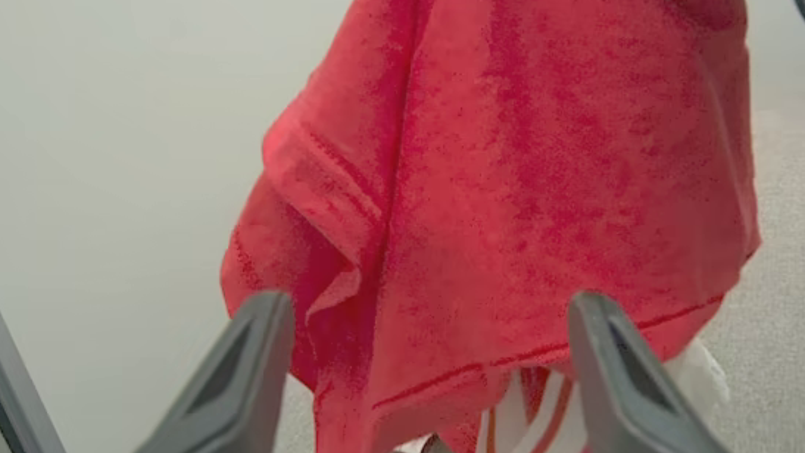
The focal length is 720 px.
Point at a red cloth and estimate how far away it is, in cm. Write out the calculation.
Pixel: (506, 149)
Endpoints: (265, 170), (746, 65)
Span in the image = sqrt((746 - 265)^2 + (170 - 65)^2) = 492 px
Real span: about 12.9 cm
Distance = focal length * real span / span in the image = 720 * 12.9 / 492 = 18.9 cm
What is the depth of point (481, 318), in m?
0.186
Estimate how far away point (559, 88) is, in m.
0.185
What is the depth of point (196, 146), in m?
0.825
